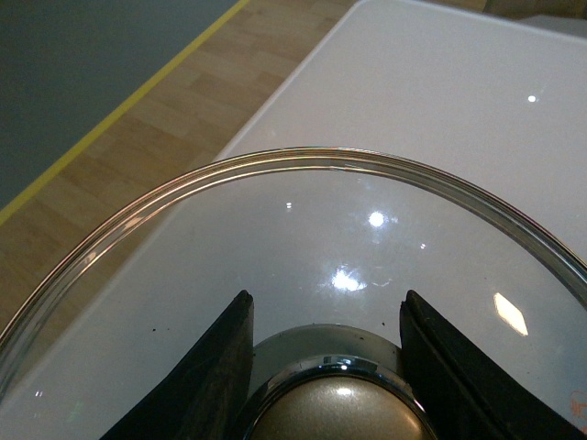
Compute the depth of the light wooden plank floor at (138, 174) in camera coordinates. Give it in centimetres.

129.6 cm

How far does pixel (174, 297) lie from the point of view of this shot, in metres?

0.302 m

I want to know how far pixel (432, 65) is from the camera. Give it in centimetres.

44.0 cm

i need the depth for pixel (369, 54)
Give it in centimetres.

45.6 cm

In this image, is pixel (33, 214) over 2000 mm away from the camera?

nope

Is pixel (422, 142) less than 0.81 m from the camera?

yep

